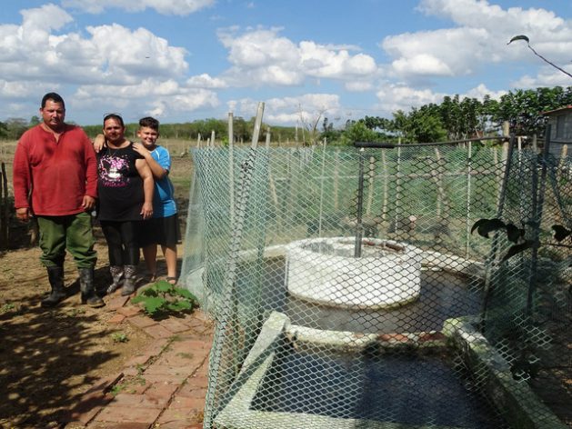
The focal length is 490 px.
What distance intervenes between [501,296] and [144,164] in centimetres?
340

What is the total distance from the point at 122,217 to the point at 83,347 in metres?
1.39

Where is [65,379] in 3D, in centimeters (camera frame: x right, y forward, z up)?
(-150, 335, -113)

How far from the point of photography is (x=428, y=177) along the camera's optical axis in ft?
10.7

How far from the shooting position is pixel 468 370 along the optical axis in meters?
3.92

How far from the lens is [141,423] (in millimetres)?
2822

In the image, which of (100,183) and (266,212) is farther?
(100,183)

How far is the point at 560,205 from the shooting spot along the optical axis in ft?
10.2

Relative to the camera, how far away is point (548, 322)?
3852 mm

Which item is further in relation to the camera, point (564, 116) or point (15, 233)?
point (564, 116)

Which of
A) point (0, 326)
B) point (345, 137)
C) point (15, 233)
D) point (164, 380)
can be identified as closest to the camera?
point (164, 380)

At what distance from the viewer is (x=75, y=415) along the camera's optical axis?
2.88m

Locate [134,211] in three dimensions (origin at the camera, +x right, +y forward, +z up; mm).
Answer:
(-1495, 4820, 31)

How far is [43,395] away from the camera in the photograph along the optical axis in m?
3.11

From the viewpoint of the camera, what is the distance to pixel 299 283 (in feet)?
18.7

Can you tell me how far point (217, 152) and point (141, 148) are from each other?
1.21m

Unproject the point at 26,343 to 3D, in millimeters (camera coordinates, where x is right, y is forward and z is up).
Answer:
(-2054, 3881, -1020)

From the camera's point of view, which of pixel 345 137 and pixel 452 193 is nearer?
pixel 452 193

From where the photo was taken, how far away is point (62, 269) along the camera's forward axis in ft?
15.7

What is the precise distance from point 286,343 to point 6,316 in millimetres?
2503

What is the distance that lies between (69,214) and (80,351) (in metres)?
1.38

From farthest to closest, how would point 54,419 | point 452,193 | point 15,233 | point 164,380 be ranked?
point 15,233, point 452,193, point 164,380, point 54,419

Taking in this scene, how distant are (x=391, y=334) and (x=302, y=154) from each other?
1.82 m
